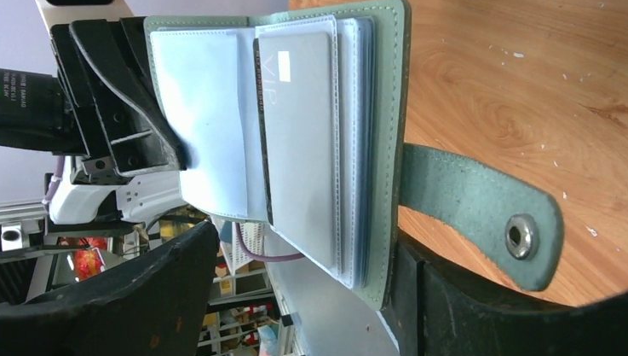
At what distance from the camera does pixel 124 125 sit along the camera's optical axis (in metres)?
0.242

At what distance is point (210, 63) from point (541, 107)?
21.2 cm

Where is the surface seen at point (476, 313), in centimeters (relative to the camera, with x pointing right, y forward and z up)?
(3.0, 6.6, -2.5)

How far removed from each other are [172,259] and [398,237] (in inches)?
2.92

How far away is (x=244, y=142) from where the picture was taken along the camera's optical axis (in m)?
0.173

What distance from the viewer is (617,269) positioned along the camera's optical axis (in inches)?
8.19

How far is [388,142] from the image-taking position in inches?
4.38

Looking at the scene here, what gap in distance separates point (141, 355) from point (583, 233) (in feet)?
0.822

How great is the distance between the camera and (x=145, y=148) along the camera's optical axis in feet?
0.776

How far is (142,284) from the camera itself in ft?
0.288

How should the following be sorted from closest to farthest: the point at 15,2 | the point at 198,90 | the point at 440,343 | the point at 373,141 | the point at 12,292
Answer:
the point at 440,343
the point at 373,141
the point at 198,90
the point at 15,2
the point at 12,292

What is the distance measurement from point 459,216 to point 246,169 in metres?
0.105

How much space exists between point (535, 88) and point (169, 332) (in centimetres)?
25.9

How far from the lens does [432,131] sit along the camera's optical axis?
0.346 m

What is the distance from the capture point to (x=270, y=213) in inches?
6.96

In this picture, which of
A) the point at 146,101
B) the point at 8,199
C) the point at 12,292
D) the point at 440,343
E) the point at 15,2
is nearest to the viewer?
the point at 440,343

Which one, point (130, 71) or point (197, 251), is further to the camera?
point (130, 71)

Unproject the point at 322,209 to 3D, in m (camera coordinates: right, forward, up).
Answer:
(0.003, 0.141, -0.012)

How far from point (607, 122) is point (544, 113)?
3.8 centimetres

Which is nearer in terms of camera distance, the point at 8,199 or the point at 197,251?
the point at 197,251

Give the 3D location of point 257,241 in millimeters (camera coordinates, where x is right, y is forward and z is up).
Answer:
(-164, 1064, -184)

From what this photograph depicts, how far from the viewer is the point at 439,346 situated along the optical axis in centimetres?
8.7

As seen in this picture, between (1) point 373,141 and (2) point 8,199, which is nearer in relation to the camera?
(1) point 373,141
